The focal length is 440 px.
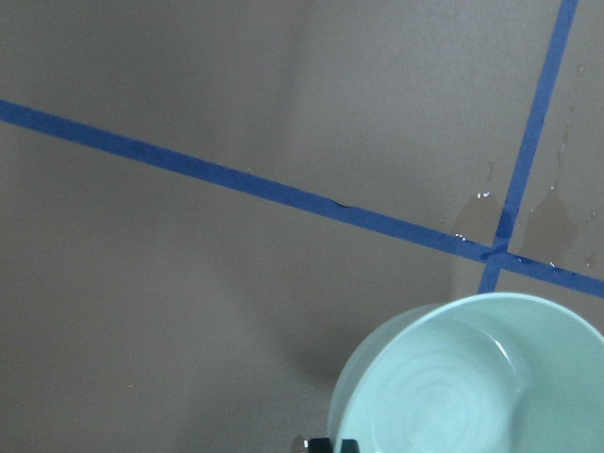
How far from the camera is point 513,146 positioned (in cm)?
25.1

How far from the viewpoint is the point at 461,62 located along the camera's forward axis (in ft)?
0.797

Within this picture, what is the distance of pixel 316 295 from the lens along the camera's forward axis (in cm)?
24.2

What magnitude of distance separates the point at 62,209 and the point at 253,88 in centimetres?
11.5

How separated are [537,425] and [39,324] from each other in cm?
25.4

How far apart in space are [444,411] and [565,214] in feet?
0.447

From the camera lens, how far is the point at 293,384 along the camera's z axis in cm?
24.5

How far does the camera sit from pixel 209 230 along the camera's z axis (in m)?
0.232

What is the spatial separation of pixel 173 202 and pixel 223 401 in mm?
112

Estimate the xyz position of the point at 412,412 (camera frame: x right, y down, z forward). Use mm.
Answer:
(57, 94, 223)

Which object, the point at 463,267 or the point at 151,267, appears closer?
the point at 151,267

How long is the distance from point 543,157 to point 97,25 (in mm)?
251

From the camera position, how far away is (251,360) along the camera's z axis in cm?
24.1

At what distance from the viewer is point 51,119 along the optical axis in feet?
0.711

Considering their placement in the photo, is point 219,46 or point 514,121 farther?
point 514,121

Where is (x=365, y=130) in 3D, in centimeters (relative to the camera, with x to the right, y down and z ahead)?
(3.5, -5.3, 23.9)

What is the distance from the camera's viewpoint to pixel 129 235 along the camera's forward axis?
0.743 ft

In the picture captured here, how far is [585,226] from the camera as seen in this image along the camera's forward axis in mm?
261

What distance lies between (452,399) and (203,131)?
0.617 ft

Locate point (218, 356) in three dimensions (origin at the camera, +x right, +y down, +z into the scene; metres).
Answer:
(-0.045, 0.069, 0.238)

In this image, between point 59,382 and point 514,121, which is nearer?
point 59,382
